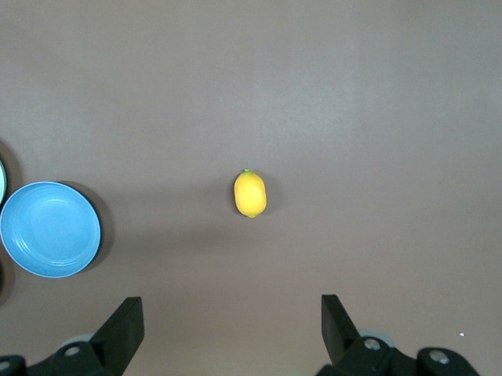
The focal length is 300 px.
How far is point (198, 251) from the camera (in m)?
0.63
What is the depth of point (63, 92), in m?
0.58
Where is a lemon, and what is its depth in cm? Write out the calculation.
Location: (249, 193)
Opposite edges: (246, 168), (253, 217)
Size in the image = sqrt((253 - 246)^2 + (217 - 168)^2) = 49 px
True size ≈ 9.4 cm
Depth = focal length * true size / size in the image = 300 * 9.4 / 49 = 57.6 cm
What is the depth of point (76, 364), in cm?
9.5
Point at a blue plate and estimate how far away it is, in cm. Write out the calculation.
Location: (49, 223)
Opposite edges: (50, 182), (50, 276)
Size in the image = 276 - 182 = 94 px
True size ≈ 19.4 cm
Depth = focal length * true size / size in the image = 300 * 19.4 / 94 = 61.9 cm
